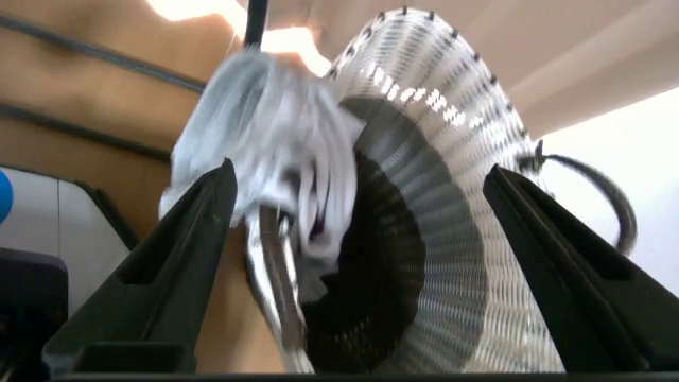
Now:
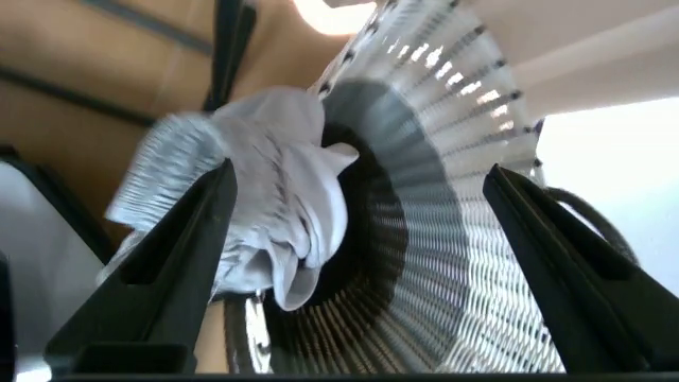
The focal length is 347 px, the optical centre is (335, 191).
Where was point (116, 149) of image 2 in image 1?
[154, 185]
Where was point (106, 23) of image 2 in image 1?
[152, 82]
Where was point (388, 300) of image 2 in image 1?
[414, 318]
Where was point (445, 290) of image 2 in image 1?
[467, 292]
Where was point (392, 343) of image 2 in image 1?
[421, 358]
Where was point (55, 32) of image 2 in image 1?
[112, 90]
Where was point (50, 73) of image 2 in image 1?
[104, 123]
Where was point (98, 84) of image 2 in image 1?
[142, 130]
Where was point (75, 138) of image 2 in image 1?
[121, 177]
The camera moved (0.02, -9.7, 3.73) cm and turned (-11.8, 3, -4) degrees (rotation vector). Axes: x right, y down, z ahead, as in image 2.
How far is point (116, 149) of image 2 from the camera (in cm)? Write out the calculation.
In image 1: (154, 185)
Lens distortion: small
Without the rotation = (154, 185) rotated by (11.8, -3, 4) degrees = (128, 97)
Shift in y = 97 - 149 = -52 px
Pixels from centre = 97 - 191 = -94 px
Depth = (focal length * move down - pixels from centre * move ahead) / shift = (347 * (-9.7) - (-94) * 3.73) / (-52) = (-3365.9 - (-350.62)) / (-52) = -3015.28 / (-52) = 58.0 cm
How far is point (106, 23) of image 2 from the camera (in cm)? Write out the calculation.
In image 1: (152, 82)
Lens distortion: small
Without the rotation = (152, 82) rotated by (11.8, -3, 4) degrees = (120, -24)
Shift in y = -24 - 23 = -47 px
Pixels from centre = -24 - 191 = -215 px
Depth = (focal length * move down - pixels from centre * move ahead) / shift = (347 * (-9.7) - (-215) * 3.73) / (-47) = (-3365.9 - (-801.95)) / (-47) = -2563.95 / (-47) = 54.6 cm
